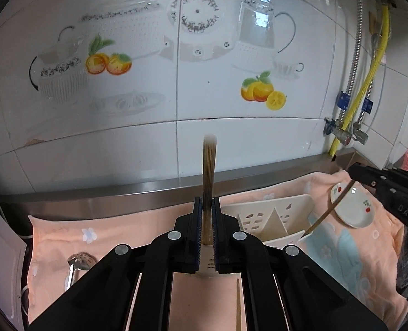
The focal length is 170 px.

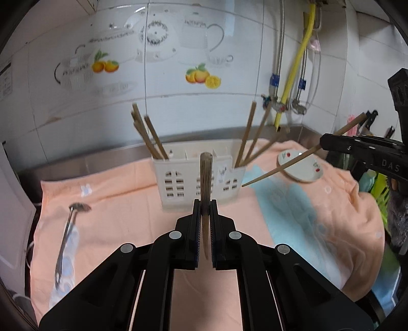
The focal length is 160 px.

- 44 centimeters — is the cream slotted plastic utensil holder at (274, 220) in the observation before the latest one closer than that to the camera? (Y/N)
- Y
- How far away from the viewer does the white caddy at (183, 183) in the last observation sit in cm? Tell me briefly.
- Around 30.5 centimeters.
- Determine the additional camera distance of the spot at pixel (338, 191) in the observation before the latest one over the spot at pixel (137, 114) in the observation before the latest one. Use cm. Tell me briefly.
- Roughly 19.7 centimeters farther from the camera.
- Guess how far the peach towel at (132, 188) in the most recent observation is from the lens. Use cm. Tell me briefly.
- It's about 37.7 centimeters away.
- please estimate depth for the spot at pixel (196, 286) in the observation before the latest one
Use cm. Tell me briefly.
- Depth: 24.6 centimeters.
